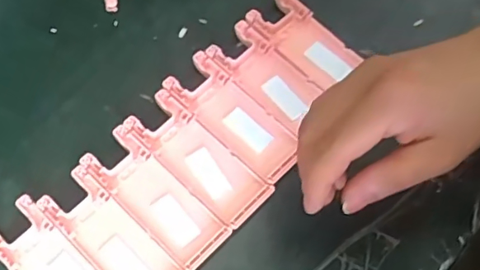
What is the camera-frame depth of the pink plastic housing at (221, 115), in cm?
34.0
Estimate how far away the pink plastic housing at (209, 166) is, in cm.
33.2
